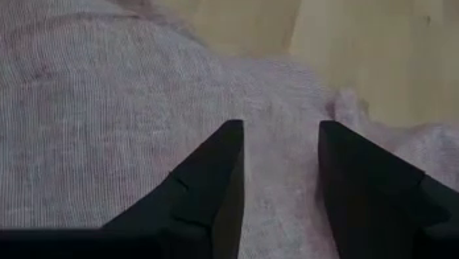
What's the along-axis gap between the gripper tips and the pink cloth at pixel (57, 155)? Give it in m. 0.042 m
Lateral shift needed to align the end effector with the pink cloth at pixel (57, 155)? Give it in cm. 8.1 cm to the left
